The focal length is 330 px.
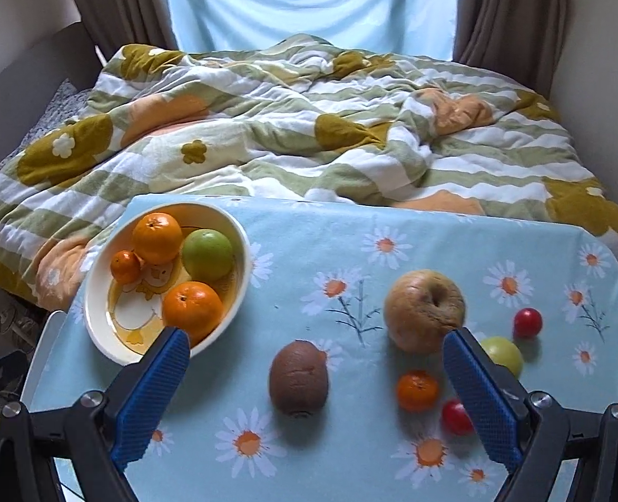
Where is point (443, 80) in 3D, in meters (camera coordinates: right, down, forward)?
(0.452, -0.571, 0.909)

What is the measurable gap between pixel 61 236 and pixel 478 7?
5.253 ft

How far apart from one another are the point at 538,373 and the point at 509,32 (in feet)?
4.361

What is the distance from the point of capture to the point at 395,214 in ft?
1.207

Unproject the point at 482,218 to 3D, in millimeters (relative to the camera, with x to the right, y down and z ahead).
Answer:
(214, -39, 357)

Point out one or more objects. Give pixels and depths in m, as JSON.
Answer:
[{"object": "duck-patterned bowl", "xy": [98, 282], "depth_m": 0.312}, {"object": "small mandarin", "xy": [417, 389], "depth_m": 0.227}, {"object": "oranges", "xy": [193, 310], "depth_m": 0.259}, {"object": "fuzzy brown kiwi", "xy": [298, 377], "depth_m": 0.235}, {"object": "blotchy yellow-brown apple", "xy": [422, 317], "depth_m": 0.229}, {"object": "green fruit", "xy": [504, 353], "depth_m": 0.215}]

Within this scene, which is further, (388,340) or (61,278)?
(61,278)

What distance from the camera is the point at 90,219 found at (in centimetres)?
66.2

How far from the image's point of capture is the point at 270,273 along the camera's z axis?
13.16 inches

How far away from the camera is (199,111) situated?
82.0 cm

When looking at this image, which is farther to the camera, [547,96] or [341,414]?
[547,96]

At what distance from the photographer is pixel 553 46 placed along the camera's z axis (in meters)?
0.797

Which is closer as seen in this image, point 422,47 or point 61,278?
point 61,278

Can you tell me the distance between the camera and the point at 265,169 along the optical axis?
68.2 centimetres

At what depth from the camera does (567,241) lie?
1.051 ft

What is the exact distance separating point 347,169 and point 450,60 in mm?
1142

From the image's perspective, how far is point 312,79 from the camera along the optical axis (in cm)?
94.9

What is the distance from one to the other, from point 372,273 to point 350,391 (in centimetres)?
12.2
